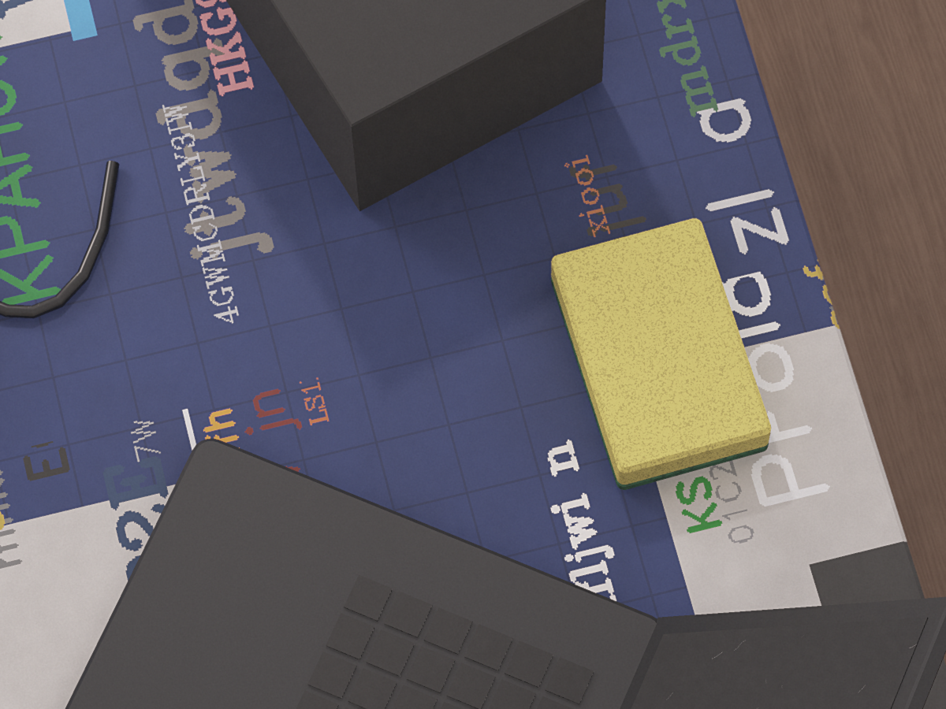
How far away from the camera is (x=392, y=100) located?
1592mm

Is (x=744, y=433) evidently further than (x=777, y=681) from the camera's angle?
Yes

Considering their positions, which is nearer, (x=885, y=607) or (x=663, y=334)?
(x=885, y=607)

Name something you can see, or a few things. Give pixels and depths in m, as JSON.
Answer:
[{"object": "sponge", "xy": [660, 354], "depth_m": 1.618}]

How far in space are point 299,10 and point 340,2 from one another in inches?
0.74

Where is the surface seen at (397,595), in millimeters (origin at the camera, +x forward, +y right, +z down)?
(1590, -33, 105)

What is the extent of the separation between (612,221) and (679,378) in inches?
3.72

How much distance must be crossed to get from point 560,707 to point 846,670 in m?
0.170

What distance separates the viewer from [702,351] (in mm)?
1618

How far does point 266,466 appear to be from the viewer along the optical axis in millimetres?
1614

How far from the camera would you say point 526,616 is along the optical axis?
158.7 cm

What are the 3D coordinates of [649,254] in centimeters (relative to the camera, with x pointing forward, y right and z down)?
(163.6, 7.9, -4.5)

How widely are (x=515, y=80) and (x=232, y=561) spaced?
251 millimetres

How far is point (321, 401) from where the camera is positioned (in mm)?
1638

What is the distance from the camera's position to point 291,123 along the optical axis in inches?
66.53

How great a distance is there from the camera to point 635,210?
167.1 centimetres

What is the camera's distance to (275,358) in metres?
1.646
